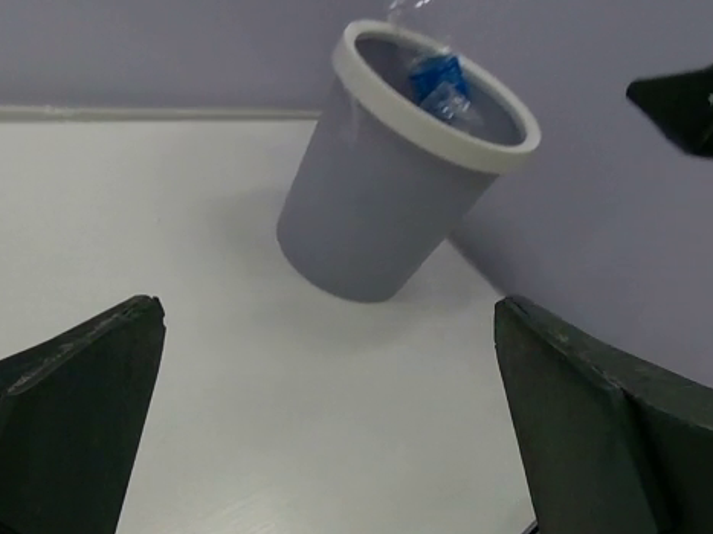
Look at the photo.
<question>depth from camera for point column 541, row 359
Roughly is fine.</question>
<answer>0.12 m</answer>
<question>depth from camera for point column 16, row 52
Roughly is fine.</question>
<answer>0.69 m</answer>
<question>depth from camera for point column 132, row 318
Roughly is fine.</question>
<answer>0.13 m</answer>
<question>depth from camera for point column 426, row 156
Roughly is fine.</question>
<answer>0.59 m</answer>
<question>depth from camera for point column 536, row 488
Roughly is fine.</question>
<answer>0.12 m</answer>
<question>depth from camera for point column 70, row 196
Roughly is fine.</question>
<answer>0.66 m</answer>
